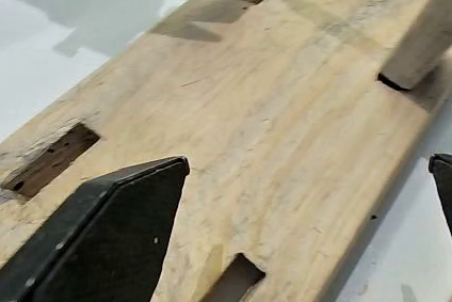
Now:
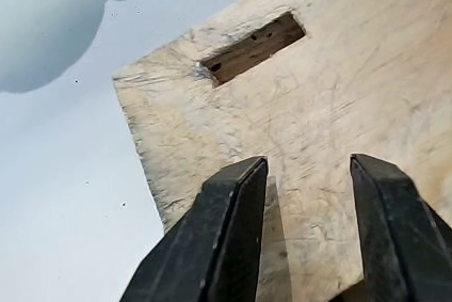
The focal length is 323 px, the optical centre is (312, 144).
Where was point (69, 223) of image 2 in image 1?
out of view
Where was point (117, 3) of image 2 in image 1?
out of view
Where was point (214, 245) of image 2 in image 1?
on the gripper
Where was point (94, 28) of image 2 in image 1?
out of view
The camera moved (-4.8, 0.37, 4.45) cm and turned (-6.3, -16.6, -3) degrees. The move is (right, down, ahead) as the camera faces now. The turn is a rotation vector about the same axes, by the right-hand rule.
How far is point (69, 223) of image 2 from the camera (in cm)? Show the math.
In image 1: out of view, so can't triangulate
Depth by eye ≈ 13.6 cm
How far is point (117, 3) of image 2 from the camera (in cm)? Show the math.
In image 1: out of view, so can't triangulate
Depth by eye ≈ 18.6 cm
